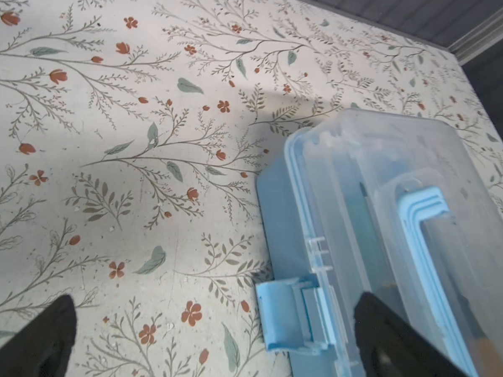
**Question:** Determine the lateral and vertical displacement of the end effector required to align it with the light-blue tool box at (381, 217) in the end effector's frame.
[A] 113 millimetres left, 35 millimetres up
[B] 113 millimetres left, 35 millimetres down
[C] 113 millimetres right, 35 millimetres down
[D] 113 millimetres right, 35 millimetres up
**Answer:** [C] 113 millimetres right, 35 millimetres down

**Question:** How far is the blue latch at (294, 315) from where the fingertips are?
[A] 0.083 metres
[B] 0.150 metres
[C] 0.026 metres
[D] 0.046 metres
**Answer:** [B] 0.150 metres

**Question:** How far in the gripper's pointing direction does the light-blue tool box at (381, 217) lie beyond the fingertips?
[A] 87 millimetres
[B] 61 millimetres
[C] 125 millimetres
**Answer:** [A] 87 millimetres

